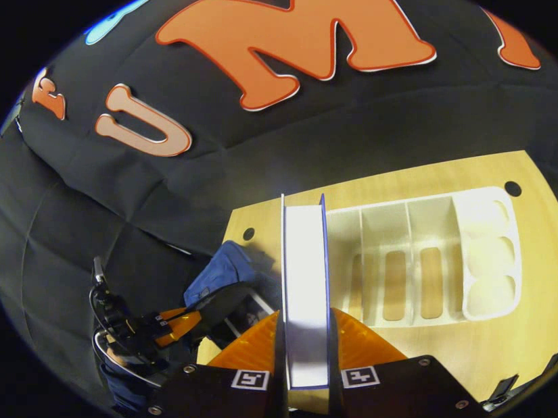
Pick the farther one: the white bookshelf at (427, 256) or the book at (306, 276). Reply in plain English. The white bookshelf, it's more distant.
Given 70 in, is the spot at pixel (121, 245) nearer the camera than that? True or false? true
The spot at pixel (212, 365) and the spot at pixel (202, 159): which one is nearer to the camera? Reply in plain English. The spot at pixel (212, 365), I think.
